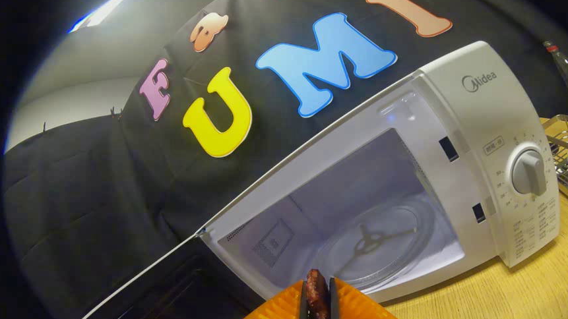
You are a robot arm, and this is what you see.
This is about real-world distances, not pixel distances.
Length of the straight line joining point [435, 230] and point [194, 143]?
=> roughly 32.5 inches
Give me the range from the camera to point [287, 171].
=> roughly 7.9 inches
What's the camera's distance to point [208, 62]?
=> roughly 29.5 inches
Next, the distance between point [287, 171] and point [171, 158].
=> roughly 32.7 inches
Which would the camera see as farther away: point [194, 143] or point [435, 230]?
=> point [194, 143]
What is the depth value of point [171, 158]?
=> roughly 34.0 inches
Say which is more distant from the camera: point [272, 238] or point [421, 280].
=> point [272, 238]
